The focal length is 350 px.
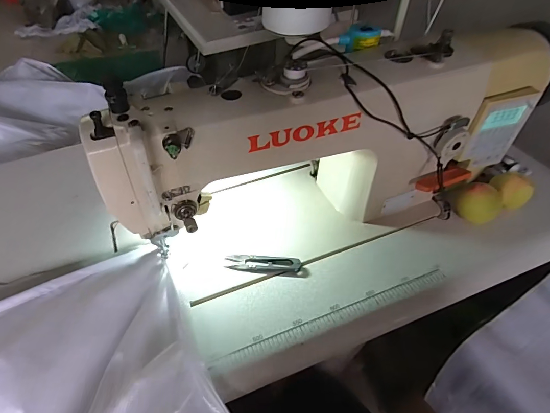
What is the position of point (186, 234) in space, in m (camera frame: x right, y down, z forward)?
(-0.135, 0.042, 0.517)

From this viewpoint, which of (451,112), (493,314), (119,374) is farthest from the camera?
(493,314)

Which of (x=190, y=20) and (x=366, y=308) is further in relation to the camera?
(x=190, y=20)

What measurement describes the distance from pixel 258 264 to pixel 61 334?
246 millimetres

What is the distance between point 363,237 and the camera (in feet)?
1.700

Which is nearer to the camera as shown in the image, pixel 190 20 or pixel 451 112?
pixel 451 112

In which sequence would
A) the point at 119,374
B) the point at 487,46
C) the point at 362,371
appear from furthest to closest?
the point at 362,371
the point at 487,46
the point at 119,374

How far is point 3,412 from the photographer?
319 millimetres

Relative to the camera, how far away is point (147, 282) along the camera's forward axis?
43.6 centimetres

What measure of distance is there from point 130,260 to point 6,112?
1.098 metres

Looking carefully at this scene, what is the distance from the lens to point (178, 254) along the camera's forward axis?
0.479 m

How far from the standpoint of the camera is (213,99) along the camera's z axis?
0.345m

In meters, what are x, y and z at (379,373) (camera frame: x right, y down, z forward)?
(0.286, 0.466, 1.007)

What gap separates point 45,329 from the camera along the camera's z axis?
0.366 meters

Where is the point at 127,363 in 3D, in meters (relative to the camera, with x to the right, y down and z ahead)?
(-0.157, 0.167, 0.358)

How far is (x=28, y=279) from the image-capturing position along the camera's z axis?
429 millimetres

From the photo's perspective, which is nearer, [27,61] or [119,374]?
[119,374]

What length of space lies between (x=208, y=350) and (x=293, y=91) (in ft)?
0.962

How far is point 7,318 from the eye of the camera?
376mm

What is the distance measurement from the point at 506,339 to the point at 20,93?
159.1 cm

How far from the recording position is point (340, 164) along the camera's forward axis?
51.4cm

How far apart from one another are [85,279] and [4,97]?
1167 millimetres

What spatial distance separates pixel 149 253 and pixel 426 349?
2.272 feet
